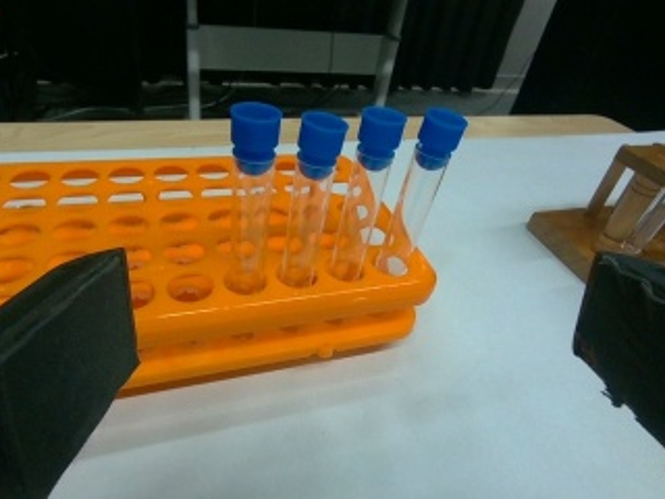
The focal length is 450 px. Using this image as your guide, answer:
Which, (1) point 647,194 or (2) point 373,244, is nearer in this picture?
(2) point 373,244

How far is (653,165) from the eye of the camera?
26.2 cm

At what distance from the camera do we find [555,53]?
4.472 feet

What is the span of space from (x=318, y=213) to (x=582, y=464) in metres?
0.161

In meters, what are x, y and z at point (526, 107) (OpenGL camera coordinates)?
(0.630, 0.464, -1.495)

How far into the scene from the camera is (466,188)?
387mm

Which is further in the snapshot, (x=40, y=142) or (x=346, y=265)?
(x=40, y=142)

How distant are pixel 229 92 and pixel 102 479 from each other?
2061mm

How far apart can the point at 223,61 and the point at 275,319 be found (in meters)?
1.659

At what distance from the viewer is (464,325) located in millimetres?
258

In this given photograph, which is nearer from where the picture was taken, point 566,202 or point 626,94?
point 566,202

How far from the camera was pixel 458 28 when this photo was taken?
2.337 meters

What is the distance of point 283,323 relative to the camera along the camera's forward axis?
187 mm

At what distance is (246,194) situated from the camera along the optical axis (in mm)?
155

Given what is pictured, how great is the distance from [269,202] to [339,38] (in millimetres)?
1743

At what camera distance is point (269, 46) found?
5.428 feet

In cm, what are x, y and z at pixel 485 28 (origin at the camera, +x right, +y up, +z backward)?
(79.9, 116.4, -240.0)

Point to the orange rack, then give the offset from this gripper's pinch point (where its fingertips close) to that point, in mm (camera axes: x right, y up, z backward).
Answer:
(73, 238), offset (-119, 13, -79)
